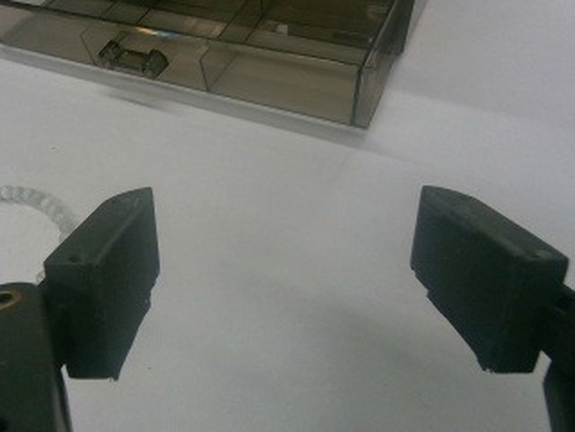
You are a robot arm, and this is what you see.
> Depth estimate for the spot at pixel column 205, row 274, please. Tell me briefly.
Around 0.141 metres.
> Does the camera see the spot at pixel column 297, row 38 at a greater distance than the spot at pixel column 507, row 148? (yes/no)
Yes
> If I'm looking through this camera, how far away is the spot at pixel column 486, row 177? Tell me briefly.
0.162 metres or so.
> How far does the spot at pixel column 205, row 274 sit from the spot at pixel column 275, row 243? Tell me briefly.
About 0.028 metres apart.
